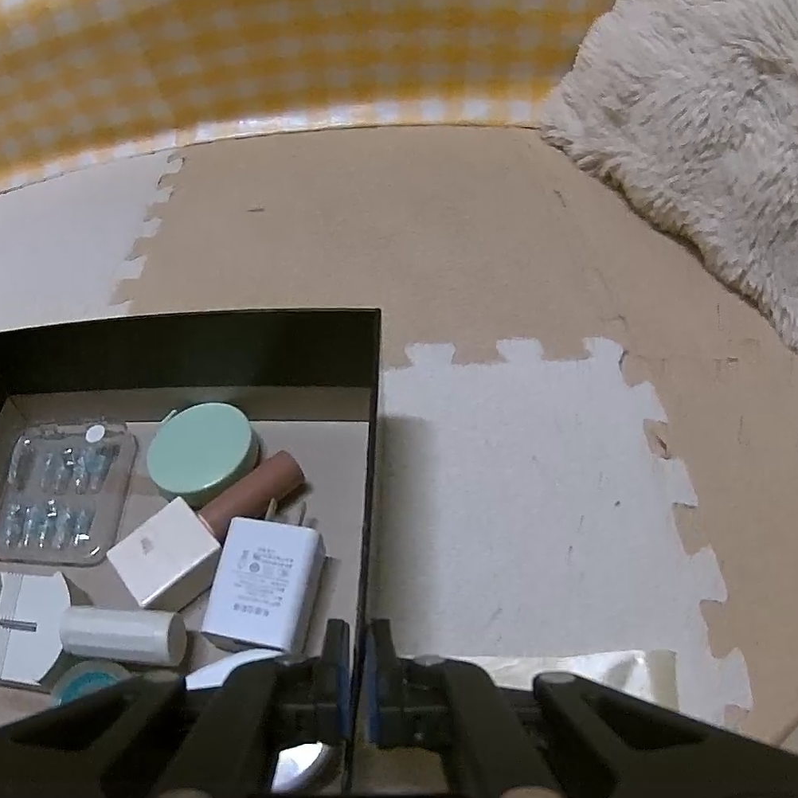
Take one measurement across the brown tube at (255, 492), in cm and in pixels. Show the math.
Real size ≈ 4.5 cm
Edges: (208, 529), (296, 462)
Size in the image = √((296 − 208)² + (529 − 462)²) = 111 px
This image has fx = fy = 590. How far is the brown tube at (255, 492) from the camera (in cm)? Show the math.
Distance from the camera = focal length × real size ÷ size in the image = 590 × 4.5 ÷ 111 = 23.9 cm
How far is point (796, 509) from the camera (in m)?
0.23
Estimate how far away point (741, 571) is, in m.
0.22
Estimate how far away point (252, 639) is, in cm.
19.5
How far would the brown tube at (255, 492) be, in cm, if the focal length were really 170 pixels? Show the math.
Distance from the camera = focal length × real size ÷ size in the image = 170 × 4.5 ÷ 111 = 6.9 cm
